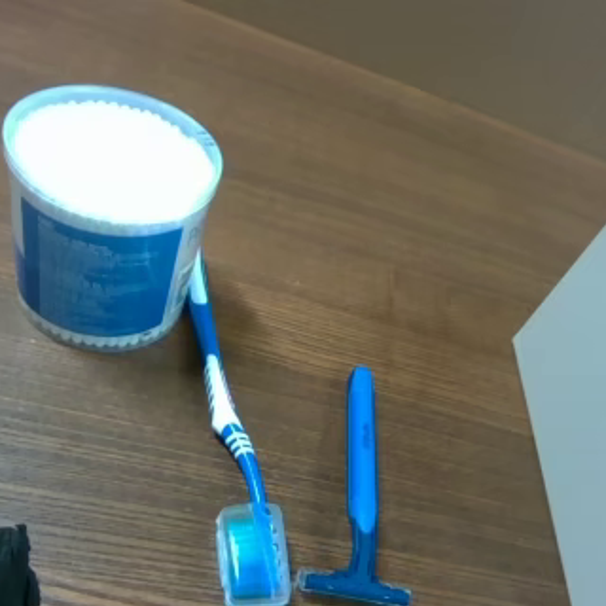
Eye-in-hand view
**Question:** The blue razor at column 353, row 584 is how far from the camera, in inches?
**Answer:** Around 9.0 in.

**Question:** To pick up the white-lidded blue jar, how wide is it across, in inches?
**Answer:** Around 2.7 in.

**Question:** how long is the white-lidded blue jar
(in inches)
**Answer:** Around 4.3 in.

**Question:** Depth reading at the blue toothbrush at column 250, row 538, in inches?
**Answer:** Around 8.9 in.

